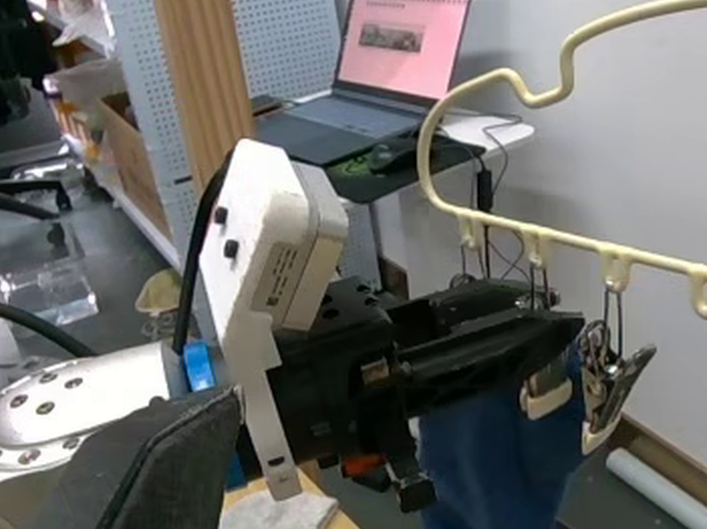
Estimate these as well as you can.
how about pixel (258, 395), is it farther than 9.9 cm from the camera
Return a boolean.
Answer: True
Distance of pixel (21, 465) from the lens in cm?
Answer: About 23.2 cm.
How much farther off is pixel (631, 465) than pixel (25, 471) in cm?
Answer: About 104.5 cm.
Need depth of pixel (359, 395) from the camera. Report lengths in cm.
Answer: About 25.6 cm.
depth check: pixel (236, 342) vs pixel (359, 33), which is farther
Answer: Pixel (359, 33).
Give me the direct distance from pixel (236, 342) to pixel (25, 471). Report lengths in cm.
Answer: About 6.9 cm.
